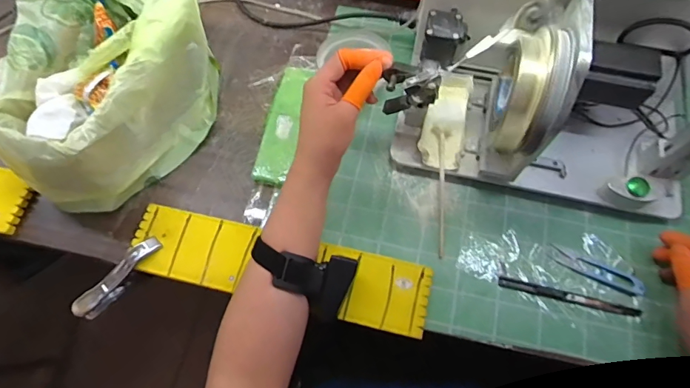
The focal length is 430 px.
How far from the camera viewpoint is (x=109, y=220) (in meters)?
0.53

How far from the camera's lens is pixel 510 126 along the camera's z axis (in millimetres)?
401

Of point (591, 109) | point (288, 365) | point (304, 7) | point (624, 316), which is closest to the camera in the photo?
point (288, 365)

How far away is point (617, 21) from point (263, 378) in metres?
0.53

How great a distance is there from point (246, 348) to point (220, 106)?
0.35 m

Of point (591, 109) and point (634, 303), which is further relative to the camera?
point (591, 109)

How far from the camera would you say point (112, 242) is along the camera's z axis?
51.8 cm

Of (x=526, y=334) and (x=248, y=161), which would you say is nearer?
(x=526, y=334)

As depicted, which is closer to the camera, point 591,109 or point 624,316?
point 624,316

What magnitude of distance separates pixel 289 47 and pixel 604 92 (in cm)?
42.1

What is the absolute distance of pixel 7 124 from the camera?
0.47 metres

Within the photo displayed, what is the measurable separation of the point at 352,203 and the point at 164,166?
0.25 meters

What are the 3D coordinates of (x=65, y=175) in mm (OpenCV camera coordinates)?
(-306, -21, 466)

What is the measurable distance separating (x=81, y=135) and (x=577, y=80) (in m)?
0.48

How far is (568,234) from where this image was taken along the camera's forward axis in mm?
513

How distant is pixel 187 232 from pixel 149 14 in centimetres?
26.7

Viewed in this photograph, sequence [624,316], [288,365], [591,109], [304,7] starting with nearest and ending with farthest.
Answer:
[288,365] → [624,316] → [591,109] → [304,7]

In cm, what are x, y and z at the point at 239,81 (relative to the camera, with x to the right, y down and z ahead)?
(-15.3, -16.3, 61.5)

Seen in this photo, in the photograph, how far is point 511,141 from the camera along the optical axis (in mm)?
406

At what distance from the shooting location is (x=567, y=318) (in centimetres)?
47.4

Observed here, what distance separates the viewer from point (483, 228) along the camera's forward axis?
0.52m

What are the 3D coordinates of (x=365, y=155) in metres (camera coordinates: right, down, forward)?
(0.027, -0.051, 0.561)

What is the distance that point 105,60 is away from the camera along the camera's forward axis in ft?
1.67
